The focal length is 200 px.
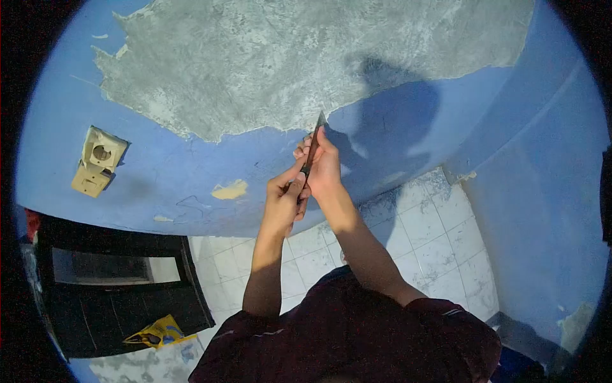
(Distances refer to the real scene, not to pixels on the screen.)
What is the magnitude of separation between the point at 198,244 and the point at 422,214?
2.230 m

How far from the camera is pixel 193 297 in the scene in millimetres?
1683

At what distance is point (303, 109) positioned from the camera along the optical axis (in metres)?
0.326

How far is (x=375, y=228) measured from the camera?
1.469 m

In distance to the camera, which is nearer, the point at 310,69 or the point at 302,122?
the point at 310,69

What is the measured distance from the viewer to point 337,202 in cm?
35.1

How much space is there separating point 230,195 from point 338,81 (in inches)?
16.05

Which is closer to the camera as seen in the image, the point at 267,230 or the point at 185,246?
the point at 267,230

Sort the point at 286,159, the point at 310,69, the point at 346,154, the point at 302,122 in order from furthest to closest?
1. the point at 346,154
2. the point at 286,159
3. the point at 302,122
4. the point at 310,69

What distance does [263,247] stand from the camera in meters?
0.319

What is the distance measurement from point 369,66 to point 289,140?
22.1cm

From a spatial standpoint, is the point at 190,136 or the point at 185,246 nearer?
the point at 190,136

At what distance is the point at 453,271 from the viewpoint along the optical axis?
1.169 metres

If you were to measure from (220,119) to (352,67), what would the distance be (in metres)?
0.226

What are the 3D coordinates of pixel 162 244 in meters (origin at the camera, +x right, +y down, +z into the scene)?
(-1.762, 0.561, 1.693)

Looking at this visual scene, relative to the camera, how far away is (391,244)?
139.7 cm

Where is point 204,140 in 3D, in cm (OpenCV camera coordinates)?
(-19.0, -9.5, 28.7)

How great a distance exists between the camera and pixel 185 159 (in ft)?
0.991

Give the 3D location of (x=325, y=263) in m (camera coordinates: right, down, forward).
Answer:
(0.074, 0.534, 1.501)

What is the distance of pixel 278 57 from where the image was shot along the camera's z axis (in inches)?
8.11

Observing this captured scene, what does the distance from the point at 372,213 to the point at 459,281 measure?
37.91 inches

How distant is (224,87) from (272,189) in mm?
178

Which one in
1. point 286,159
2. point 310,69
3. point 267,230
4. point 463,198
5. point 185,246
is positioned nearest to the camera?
point 310,69
